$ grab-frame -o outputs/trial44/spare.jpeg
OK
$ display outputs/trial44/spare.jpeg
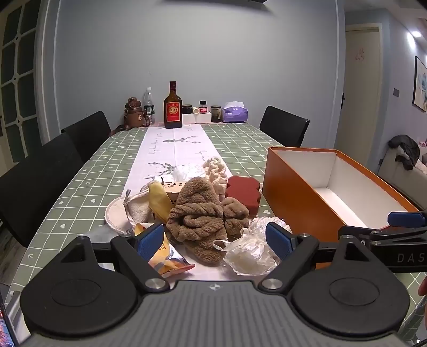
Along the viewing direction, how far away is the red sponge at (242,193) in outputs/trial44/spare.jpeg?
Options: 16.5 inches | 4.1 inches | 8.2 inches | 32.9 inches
16.5 inches
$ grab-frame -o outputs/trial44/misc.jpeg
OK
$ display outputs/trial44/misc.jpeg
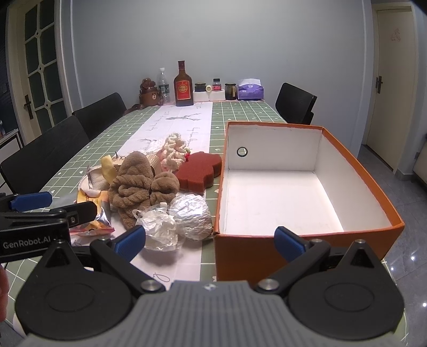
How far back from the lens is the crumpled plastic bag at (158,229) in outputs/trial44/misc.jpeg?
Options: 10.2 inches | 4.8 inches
10.2 inches
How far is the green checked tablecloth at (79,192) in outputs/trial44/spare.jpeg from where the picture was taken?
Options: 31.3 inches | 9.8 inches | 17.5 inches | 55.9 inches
17.5 inches
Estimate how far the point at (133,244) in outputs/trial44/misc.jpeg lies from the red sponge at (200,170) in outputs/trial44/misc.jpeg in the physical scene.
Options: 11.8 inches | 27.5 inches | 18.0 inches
11.8 inches
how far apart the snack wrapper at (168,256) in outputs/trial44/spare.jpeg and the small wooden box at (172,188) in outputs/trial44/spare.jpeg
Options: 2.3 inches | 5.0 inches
5.0 inches
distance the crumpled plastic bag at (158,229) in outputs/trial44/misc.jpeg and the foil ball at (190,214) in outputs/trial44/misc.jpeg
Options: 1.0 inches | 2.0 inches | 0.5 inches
2.0 inches
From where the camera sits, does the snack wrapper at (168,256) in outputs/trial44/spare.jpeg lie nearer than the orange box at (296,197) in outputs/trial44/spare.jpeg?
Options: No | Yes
Yes
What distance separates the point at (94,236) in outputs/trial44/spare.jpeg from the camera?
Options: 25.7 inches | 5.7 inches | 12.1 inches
12.1 inches
